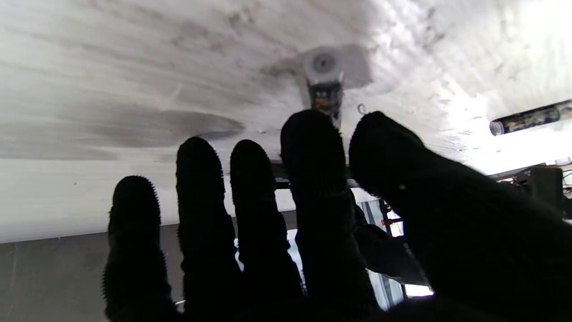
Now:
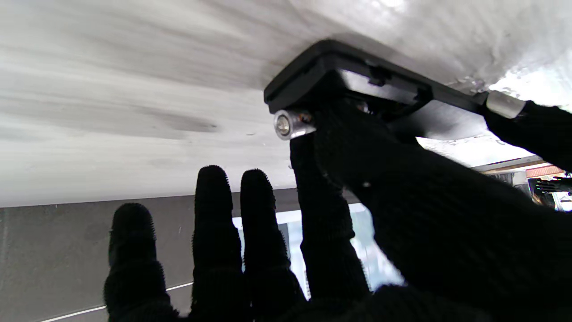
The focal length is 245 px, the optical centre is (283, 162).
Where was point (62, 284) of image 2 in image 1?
[62, 307]
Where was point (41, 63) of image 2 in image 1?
[111, 180]
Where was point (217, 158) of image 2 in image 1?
hidden
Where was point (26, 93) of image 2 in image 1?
[95, 188]
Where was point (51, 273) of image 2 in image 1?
[53, 297]
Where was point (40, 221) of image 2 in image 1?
[45, 251]
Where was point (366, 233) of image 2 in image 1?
hidden
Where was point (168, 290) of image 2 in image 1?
hidden
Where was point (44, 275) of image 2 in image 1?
[47, 299]
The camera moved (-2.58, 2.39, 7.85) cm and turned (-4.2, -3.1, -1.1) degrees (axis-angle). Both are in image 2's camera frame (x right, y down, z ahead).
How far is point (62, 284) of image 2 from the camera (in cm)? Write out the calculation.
Match in image 1: (62, 307)
Lens distortion: small
With the camera's turn undone = (62, 307) rotated by (4.2, 3.1, 1.1) degrees = (90, 274)
Disparity in x = 90 - 62 = 28 px
Pixels from centre = 90 - 283 = -193 px
Depth = (focal length * move right - pixels from centre * move ahead) / disparity = (245 * (-2.58) - (-193) * 7.85) / 28 = (-632.1 - (-1515.05)) / 28 = 882.95 / 28 = 31.5 cm
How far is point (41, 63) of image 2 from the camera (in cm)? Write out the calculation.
Match in image 1: (111, 180)
Lens distortion: small
With the camera's turn undone = (111, 180) rotated by (4.2, 3.1, 1.1) degrees = (130, 159)
Disparity in y = 159 - 63 = 96 px
Pixels from centre = 159 - 162 = -3 px
Depth = (focal length * move down - pixels from centre * move ahead) / disparity = (245 * 2.39 - (-3) * 7.85) / 96 = (585.55 - (-23.55)) / 96 = 609.1 / 96 = 6.3 cm
